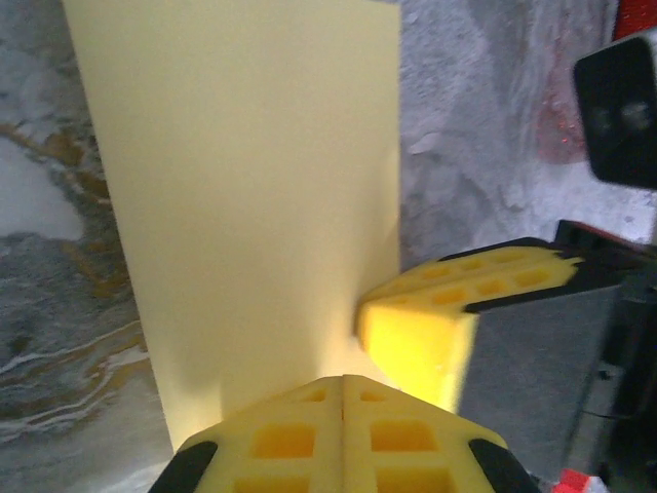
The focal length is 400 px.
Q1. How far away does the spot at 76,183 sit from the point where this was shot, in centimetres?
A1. About 6.7 cm

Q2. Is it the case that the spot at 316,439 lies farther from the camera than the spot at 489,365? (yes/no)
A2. No

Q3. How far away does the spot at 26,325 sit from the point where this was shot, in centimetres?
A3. About 6.6 cm

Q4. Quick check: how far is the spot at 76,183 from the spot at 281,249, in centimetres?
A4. About 4.8 cm

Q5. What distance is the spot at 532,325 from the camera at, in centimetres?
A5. About 10.0 cm

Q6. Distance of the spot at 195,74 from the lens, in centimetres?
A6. About 7.8 cm

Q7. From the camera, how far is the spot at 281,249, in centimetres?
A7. About 10.3 cm

